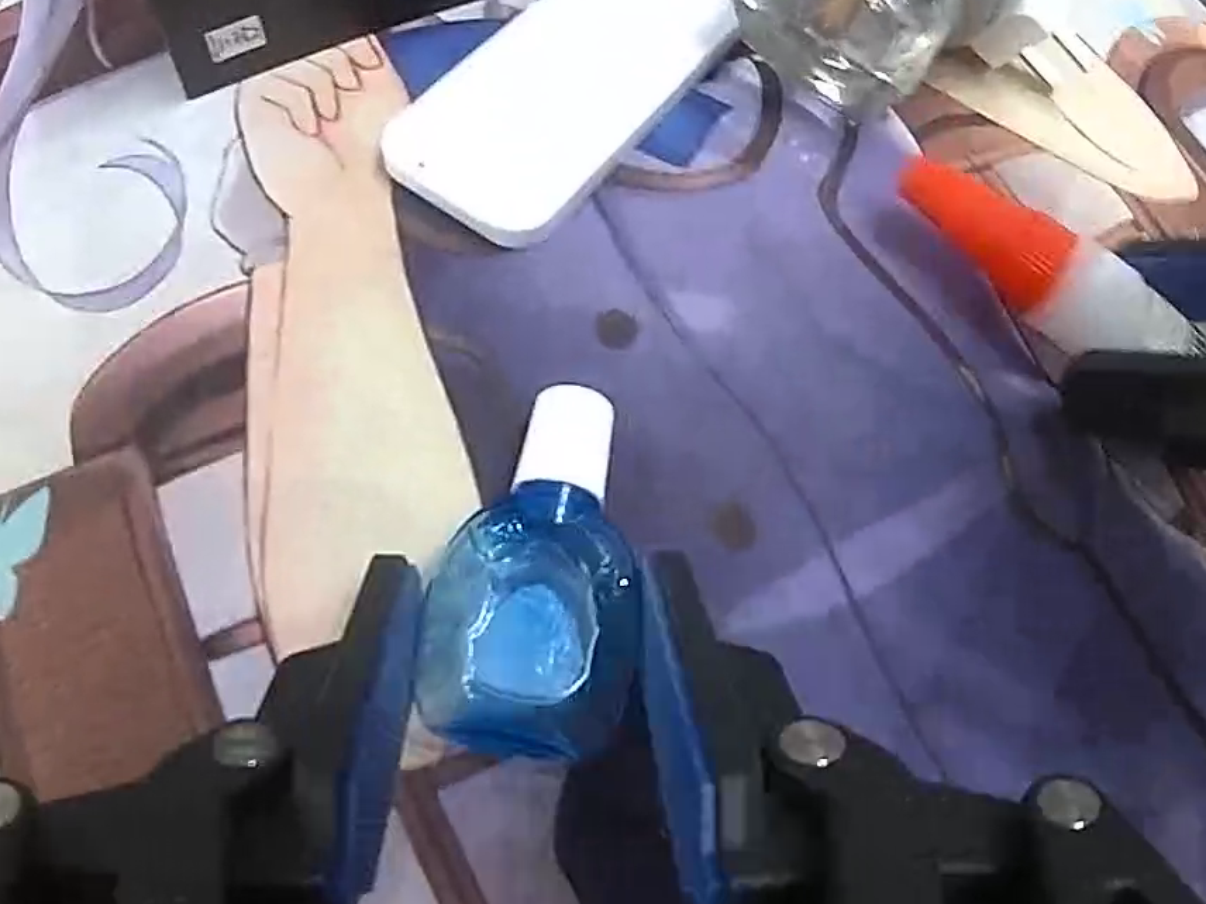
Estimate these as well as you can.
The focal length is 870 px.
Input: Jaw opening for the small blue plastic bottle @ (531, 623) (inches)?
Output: around 1.0 in
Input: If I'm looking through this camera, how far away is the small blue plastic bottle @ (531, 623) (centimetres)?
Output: around 10.6 cm
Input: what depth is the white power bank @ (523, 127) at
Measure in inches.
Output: around 6.4 in
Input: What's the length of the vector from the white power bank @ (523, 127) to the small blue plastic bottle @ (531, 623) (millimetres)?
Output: around 96 mm
